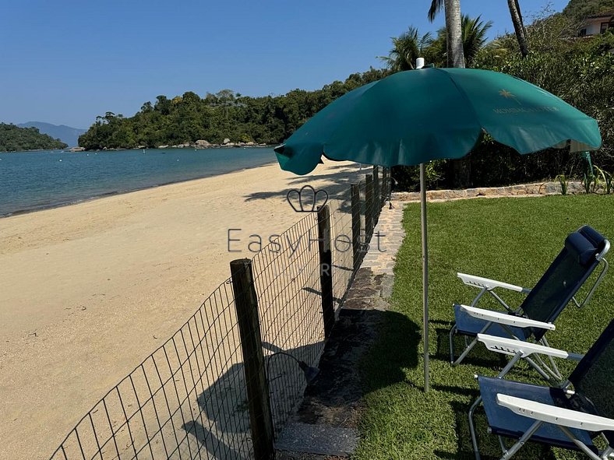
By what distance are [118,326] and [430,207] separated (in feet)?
23.6

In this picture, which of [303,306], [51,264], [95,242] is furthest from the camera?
[95,242]

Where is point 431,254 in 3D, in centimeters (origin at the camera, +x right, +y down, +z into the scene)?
(188, 38, 593)

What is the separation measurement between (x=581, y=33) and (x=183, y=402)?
5376cm

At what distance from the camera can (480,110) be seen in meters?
1.74

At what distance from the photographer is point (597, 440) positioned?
256cm

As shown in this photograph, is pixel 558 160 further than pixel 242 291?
Yes

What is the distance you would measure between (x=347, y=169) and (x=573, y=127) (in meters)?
23.6

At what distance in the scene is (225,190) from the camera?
20312mm

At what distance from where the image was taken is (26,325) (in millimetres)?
5695

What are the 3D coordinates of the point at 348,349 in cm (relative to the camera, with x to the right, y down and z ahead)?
(36, 104, 341)

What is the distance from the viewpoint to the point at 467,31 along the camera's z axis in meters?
17.0

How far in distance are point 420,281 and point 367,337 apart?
5.36 ft

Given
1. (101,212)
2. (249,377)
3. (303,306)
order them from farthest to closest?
(101,212), (303,306), (249,377)

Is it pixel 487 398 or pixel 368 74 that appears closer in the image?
pixel 487 398

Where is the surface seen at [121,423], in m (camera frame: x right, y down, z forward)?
(-1.58, 1.65, 3.34)

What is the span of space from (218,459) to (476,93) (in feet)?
9.21

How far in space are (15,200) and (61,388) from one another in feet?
84.3

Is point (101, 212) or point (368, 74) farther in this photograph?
point (368, 74)

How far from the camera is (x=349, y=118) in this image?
1.92m

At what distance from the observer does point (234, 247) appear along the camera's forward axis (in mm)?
8539

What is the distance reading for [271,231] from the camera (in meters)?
9.70

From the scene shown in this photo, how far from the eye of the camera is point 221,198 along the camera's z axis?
55.4 feet
